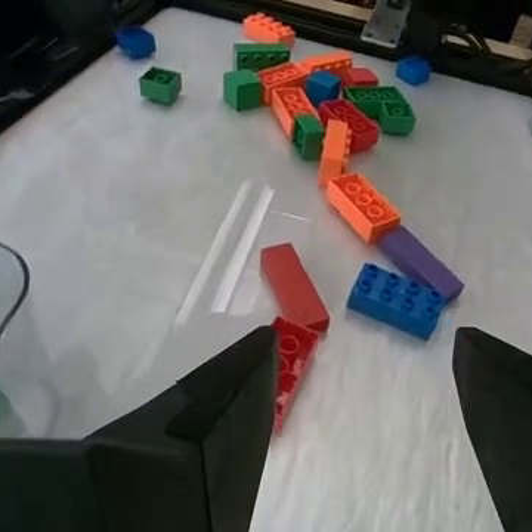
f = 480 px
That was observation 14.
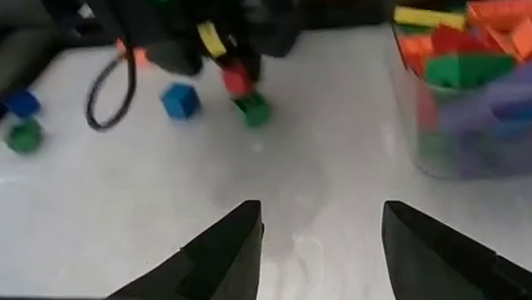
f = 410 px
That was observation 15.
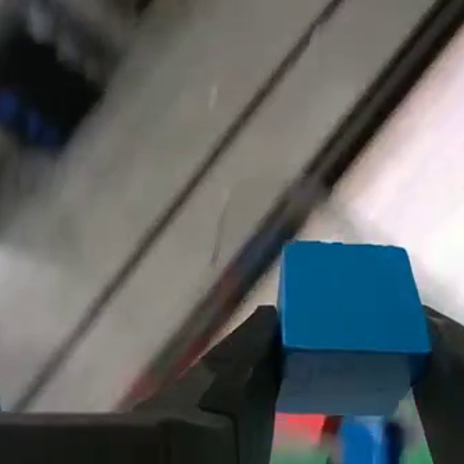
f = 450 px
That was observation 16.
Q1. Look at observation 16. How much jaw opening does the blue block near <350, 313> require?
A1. 3.0cm.

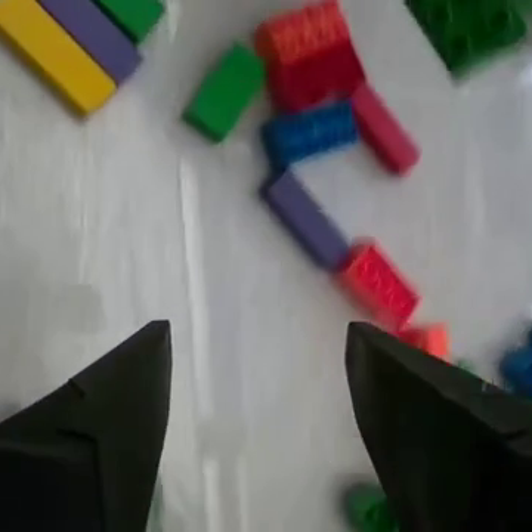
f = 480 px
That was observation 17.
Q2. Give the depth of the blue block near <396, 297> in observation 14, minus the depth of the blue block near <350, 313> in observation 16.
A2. 25.2cm.

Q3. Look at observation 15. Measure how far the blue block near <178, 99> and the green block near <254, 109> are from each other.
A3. 8.9cm.

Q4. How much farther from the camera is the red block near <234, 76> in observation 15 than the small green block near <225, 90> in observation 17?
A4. 11.6cm.

